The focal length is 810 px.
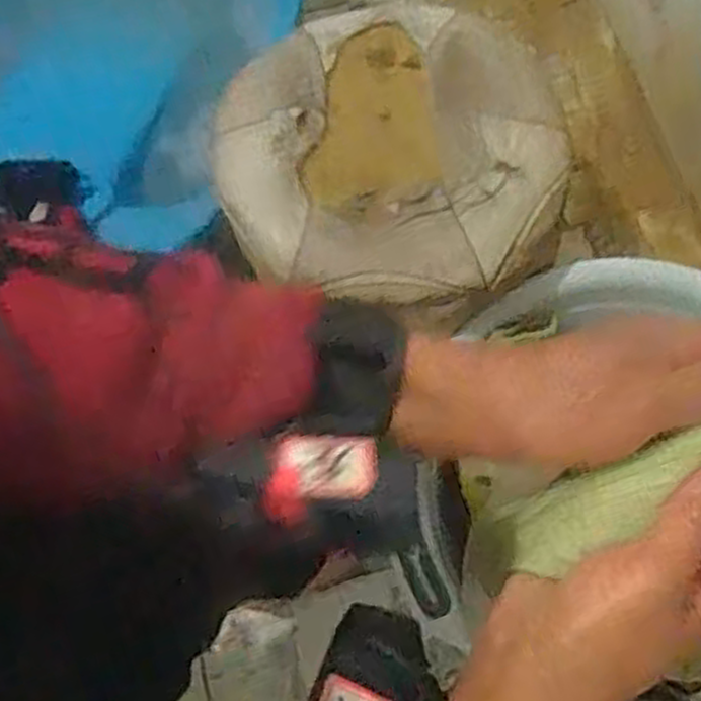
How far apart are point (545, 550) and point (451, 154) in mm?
397

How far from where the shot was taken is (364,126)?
648 mm

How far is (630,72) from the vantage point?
36.07 inches

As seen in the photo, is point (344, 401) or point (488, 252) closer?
point (344, 401)

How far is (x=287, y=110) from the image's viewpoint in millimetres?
651

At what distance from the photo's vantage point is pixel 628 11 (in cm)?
89.9

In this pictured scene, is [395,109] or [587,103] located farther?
[587,103]

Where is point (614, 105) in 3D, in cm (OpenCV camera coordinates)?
(30.6, -28.2, 92.2)

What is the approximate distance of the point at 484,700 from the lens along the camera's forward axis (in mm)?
269

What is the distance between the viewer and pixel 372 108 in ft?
2.147

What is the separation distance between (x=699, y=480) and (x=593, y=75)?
0.787 meters

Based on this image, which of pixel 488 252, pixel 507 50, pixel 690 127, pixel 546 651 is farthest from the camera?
pixel 690 127

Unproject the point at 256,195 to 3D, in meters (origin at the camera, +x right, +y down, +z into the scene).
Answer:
(-0.068, -0.117, 0.630)

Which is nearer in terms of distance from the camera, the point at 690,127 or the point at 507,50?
the point at 507,50

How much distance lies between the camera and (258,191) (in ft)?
2.065

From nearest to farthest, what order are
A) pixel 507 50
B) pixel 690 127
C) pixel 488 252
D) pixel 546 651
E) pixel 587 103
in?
1. pixel 546 651
2. pixel 488 252
3. pixel 507 50
4. pixel 690 127
5. pixel 587 103

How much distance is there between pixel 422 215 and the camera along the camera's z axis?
61.1 cm

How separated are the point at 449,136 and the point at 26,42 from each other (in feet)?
1.918

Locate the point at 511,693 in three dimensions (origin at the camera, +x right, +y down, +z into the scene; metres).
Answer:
(0.054, 0.115, 0.264)

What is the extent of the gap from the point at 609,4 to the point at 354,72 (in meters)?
0.421

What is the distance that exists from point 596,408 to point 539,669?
8.8 centimetres

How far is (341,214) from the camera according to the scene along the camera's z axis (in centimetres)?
61.7

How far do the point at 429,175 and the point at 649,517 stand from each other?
385 millimetres
